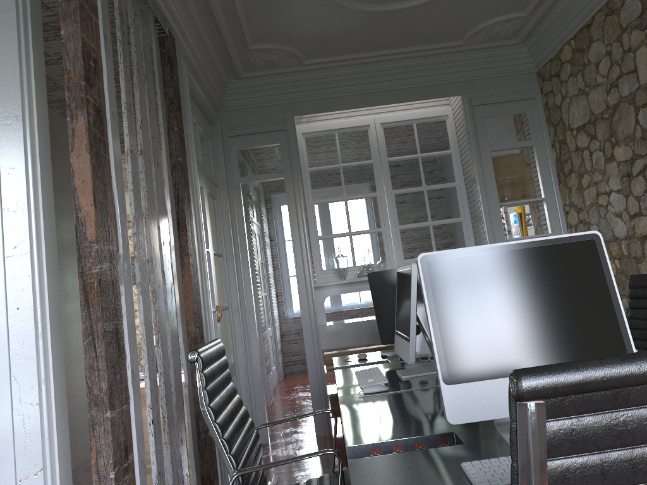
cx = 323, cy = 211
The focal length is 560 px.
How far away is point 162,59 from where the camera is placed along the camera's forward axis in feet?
10.6

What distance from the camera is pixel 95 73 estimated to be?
1983 millimetres

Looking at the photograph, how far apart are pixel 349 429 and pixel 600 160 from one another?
10.5 ft

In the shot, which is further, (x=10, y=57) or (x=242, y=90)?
(x=242, y=90)

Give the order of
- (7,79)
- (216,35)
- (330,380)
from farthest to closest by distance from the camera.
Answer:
(330,380) > (216,35) > (7,79)

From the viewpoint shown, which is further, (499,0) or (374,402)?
(499,0)

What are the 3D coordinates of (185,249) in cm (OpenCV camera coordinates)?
(-76, 21, 308)

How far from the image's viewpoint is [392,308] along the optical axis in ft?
10.1

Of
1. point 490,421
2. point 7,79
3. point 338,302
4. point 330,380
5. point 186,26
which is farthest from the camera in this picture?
point 338,302

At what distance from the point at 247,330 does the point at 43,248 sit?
8.74 feet

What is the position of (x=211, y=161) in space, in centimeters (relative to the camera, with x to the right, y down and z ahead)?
(-90, -40, 453)

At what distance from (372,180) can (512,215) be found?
4.17ft

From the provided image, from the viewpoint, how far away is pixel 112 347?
5.96 feet

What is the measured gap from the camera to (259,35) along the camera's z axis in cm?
400

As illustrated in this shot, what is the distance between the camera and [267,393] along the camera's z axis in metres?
5.97

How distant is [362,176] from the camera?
5.14 m

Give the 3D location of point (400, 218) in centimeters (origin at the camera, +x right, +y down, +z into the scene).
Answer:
(70, 7, 509)

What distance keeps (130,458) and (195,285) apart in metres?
1.35

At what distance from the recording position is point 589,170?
4.22m

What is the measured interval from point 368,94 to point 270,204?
3971mm

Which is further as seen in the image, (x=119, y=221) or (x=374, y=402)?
(x=119, y=221)

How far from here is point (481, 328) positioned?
138 cm

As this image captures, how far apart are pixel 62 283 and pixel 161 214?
8.01 ft
